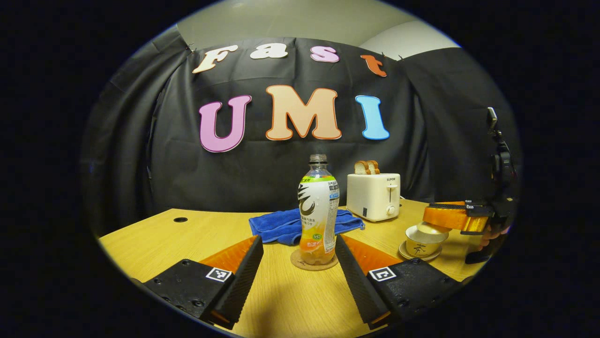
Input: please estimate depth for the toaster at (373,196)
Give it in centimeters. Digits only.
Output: 38.7
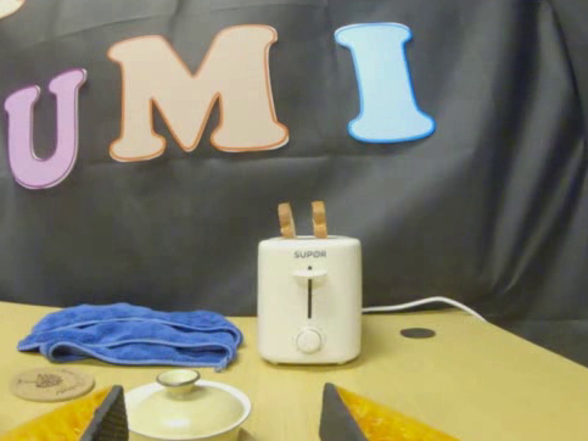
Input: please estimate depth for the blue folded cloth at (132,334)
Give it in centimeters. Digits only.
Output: 49.6
